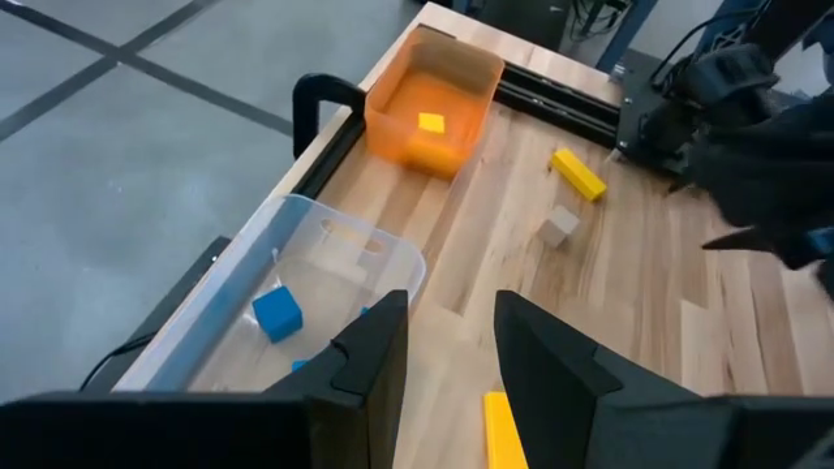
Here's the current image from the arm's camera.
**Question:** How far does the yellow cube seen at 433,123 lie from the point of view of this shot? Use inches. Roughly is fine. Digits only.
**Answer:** 19

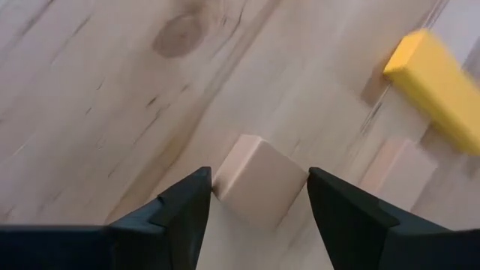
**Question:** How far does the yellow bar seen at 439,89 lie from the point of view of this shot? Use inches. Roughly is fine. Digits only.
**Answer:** 6

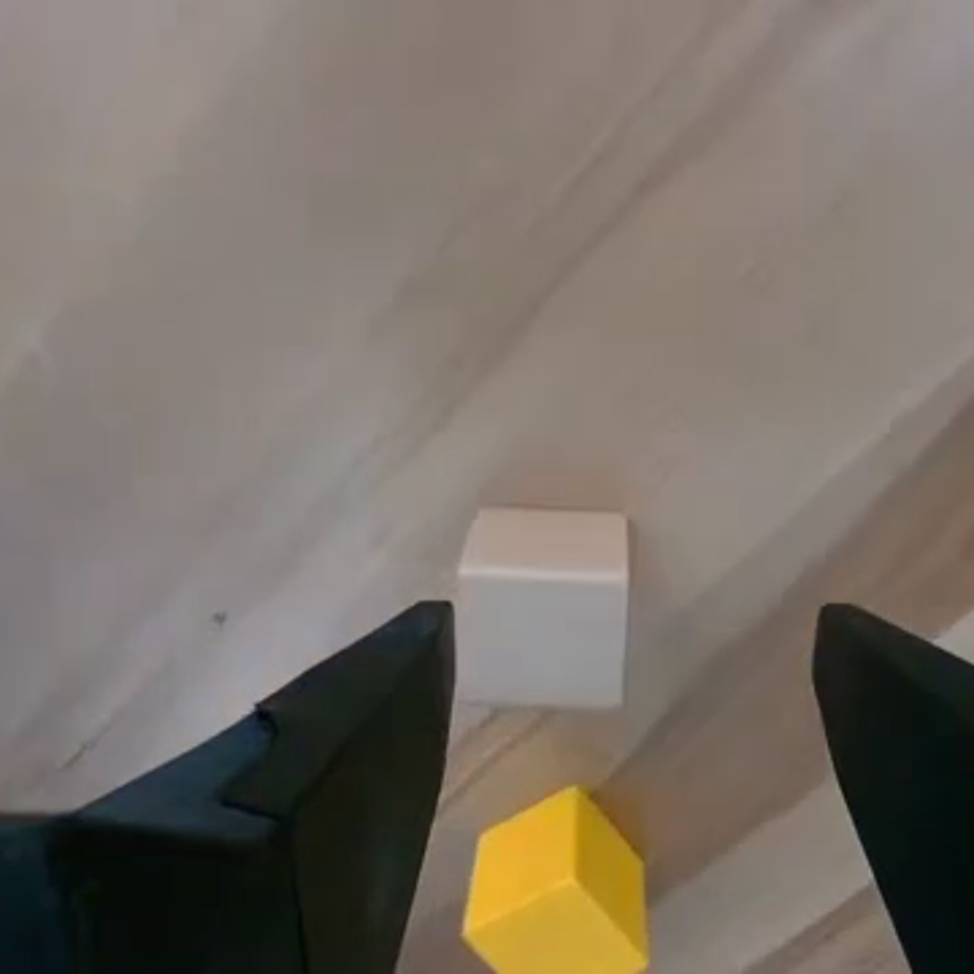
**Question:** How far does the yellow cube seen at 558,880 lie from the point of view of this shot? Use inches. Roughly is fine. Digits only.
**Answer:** 7

